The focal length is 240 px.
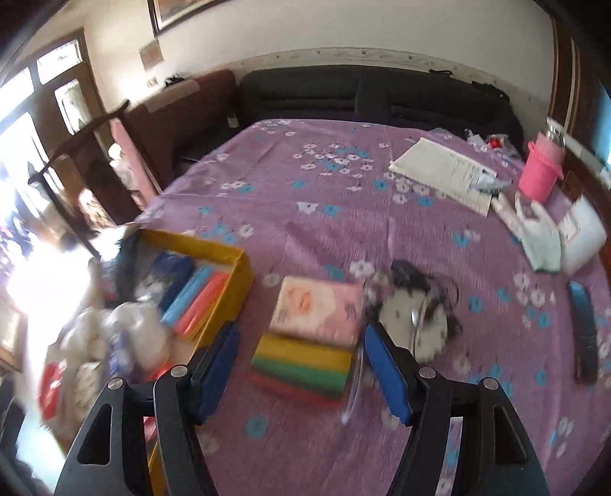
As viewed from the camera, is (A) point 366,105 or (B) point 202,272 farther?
(A) point 366,105

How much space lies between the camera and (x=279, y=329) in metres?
0.193

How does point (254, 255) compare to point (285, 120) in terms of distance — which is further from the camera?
point (285, 120)

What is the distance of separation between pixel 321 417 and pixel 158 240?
27.9 cm

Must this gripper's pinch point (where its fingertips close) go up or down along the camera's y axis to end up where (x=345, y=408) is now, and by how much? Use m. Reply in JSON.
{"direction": "down", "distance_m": 0.082}

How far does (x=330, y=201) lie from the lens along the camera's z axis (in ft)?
1.049

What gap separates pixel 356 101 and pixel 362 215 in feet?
3.865

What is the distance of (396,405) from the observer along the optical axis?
0.222 ft

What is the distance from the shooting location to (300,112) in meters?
1.236

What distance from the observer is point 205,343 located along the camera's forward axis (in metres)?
0.176

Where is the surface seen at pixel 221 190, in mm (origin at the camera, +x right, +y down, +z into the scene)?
(-141, -128, 380)

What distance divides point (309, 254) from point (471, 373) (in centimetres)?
21.4

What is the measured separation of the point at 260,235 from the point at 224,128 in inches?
54.71

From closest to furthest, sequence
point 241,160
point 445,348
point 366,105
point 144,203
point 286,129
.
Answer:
point 445,348, point 241,160, point 286,129, point 366,105, point 144,203

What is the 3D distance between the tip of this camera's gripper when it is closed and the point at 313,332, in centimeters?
6.3

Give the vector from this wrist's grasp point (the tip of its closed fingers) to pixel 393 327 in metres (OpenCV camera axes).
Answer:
(0.064, 0.009, 0.024)

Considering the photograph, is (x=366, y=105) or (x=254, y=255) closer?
(x=254, y=255)

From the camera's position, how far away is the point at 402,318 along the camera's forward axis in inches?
6.10

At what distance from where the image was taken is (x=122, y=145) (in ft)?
3.018

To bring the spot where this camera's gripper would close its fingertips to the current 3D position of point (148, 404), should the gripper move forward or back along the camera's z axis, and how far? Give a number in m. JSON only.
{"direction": "back", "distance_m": 0.072}

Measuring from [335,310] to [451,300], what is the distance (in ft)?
0.423

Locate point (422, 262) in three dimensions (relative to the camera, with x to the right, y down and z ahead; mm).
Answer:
(136, -1, 241)

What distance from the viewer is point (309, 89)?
114.0cm

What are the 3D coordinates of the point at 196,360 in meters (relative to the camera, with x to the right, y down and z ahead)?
(-0.042, 0.039, 0.081)

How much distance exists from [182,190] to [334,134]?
0.353 meters

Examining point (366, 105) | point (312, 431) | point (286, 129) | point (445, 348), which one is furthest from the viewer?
point (366, 105)

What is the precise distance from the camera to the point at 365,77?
994mm
